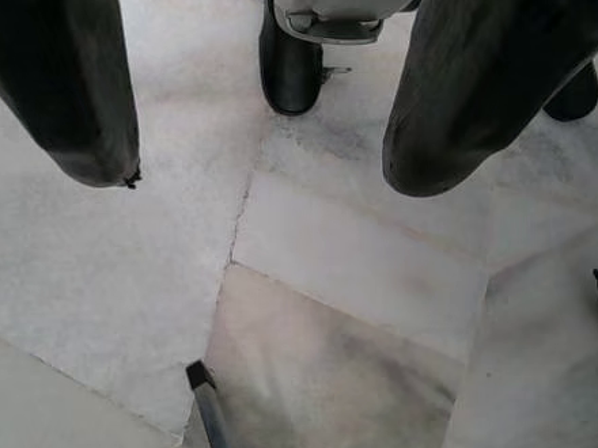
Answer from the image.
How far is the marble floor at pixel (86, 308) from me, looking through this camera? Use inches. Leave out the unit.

23.9

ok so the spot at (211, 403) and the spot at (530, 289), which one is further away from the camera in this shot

spot at (530, 289)

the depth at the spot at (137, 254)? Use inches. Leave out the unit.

23.9

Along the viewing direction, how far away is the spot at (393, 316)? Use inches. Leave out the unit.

25.0

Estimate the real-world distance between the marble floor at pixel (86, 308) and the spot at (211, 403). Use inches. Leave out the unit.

7.3

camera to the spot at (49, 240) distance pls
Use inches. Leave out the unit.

23.7

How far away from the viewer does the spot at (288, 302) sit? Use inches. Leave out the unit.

24.5

